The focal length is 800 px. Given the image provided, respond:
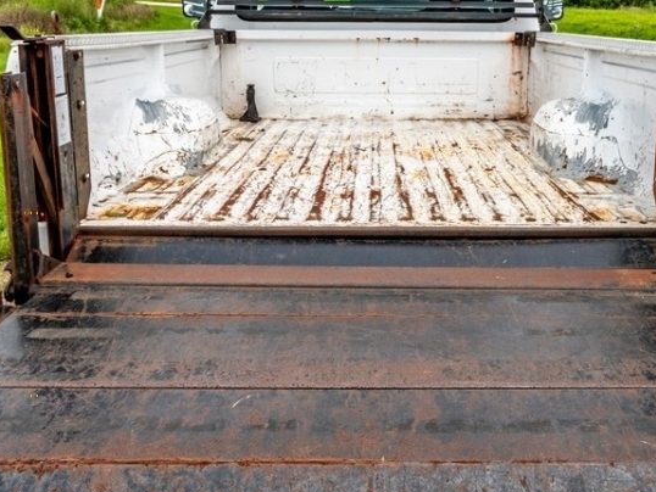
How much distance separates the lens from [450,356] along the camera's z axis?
2269mm

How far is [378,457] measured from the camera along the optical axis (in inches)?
74.5

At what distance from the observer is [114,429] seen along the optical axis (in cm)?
202

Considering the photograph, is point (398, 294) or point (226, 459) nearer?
point (226, 459)

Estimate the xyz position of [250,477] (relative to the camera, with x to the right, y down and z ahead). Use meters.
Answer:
(-0.18, 0.54, 1.87)

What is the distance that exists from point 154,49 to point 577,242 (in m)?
2.32

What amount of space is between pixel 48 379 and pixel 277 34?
12.6 feet

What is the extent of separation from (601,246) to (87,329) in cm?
175

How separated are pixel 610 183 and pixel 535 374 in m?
1.58

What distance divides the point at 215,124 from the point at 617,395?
2.78 meters

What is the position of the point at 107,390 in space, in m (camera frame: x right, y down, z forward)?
(-0.58, 0.38, 2.16)

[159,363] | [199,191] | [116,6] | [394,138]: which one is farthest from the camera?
[116,6]

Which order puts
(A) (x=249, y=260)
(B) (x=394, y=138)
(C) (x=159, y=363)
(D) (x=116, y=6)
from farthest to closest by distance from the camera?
1. (D) (x=116, y=6)
2. (B) (x=394, y=138)
3. (A) (x=249, y=260)
4. (C) (x=159, y=363)

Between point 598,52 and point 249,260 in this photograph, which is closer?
point 249,260

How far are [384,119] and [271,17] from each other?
1.23 m

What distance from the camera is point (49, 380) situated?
2201 mm

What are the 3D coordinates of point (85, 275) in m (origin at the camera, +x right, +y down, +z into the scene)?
(-0.81, 0.10, 2.74)

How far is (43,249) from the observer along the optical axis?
274 centimetres

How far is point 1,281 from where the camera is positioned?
494 cm

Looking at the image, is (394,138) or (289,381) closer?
(289,381)

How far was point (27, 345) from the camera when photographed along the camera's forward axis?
7.75 ft

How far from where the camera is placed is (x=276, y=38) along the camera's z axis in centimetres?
551

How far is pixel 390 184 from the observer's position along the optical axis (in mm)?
3588
